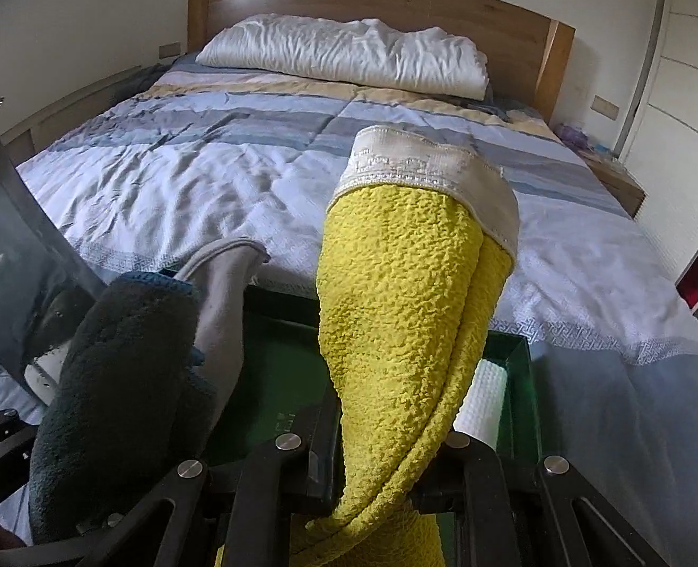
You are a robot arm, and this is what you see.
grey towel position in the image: [110, 388]
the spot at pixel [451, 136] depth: 65.2 centimetres
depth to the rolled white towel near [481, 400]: 19.1 centimetres
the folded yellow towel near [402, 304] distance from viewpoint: 7.7 centimetres
